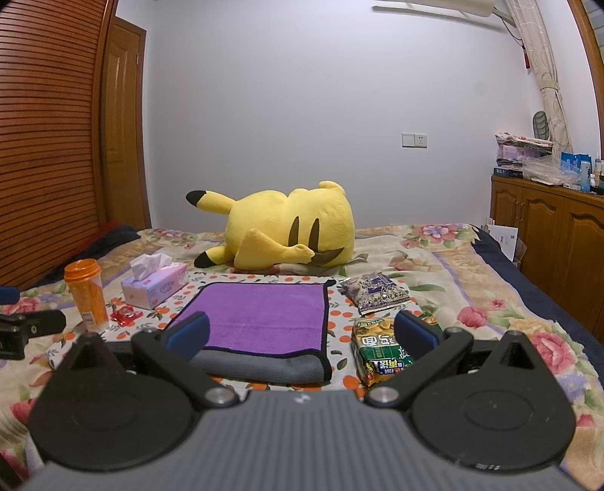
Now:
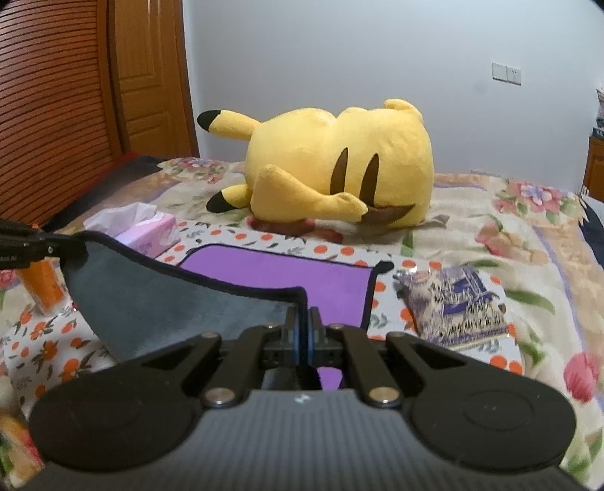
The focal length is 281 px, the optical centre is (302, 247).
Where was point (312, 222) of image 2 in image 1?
[277, 267]
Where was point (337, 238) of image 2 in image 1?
[296, 274]
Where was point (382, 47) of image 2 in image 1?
[311, 130]
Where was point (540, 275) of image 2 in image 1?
[434, 276]
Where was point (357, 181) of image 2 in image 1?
[306, 237]
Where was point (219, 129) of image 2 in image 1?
[206, 205]
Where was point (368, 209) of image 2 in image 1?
[315, 253]
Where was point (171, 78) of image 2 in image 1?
[130, 155]
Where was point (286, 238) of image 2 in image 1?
[264, 276]
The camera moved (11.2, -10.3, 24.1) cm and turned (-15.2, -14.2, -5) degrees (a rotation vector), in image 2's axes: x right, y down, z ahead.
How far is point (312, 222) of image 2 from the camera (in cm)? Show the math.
In image 1: (277, 267)
Lens distortion: small
Without the rotation = (277, 267) rotated by (15.2, 14.2, 5) degrees = (349, 192)
Parallax in x = 349 - 312 = 37 px
Pixels from centre = 349 - 302 = 47 px
Depth = (focal length * move right - pixels from centre * move ahead) / parallax = (281 * 11.2 - 47 * 24.1) / 37 = (3147.2 - 1132.7) / 37 = 2014.5 / 37 = 54.4 cm
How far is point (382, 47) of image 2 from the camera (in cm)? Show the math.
In image 1: (311, 130)
Lens distortion: too large to triangulate
Depth ~ 114.9 cm
